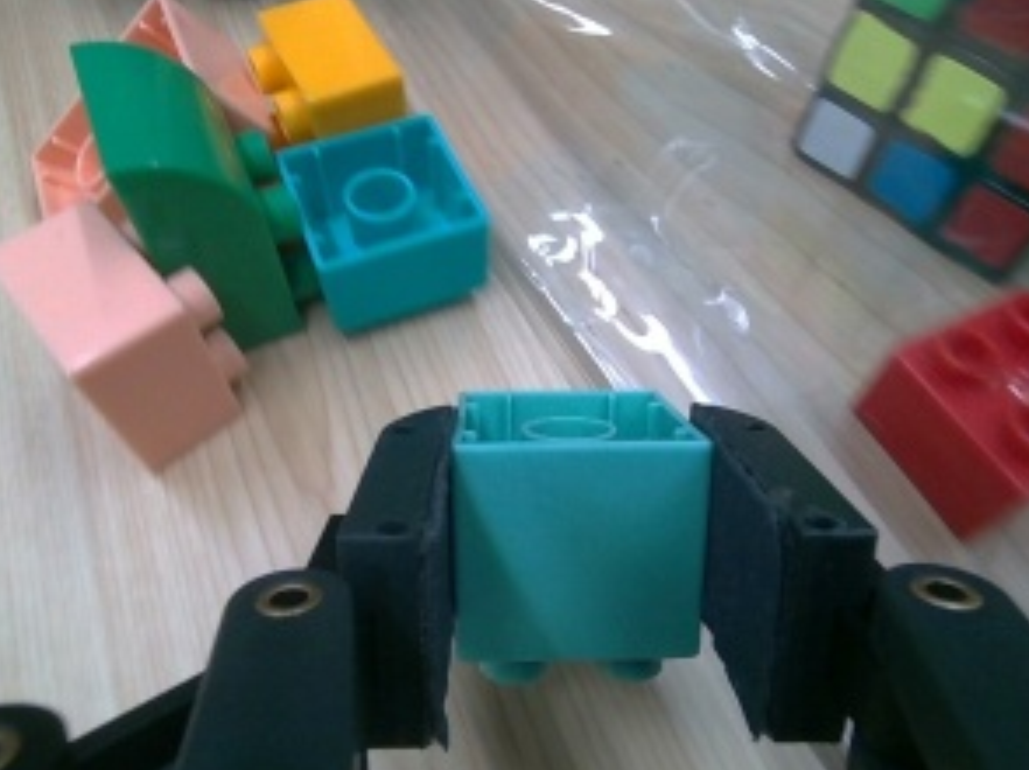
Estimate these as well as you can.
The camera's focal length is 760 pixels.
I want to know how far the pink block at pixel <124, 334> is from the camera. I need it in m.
0.11 m
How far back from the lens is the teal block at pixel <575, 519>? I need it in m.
0.08 m
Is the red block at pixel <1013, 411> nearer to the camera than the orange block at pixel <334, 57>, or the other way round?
The red block
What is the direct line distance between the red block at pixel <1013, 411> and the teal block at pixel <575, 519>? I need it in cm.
8 cm
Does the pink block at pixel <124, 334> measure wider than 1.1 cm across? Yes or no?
Yes
